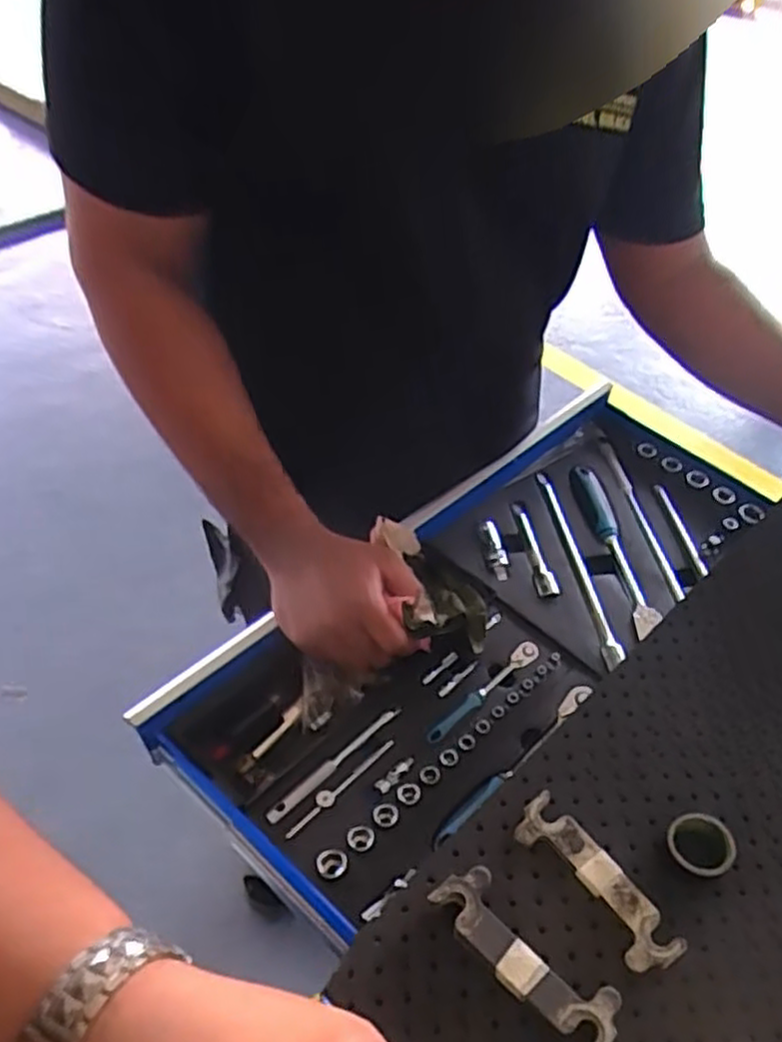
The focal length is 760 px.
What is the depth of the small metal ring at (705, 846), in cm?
47.2
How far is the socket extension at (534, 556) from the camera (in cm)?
73.9
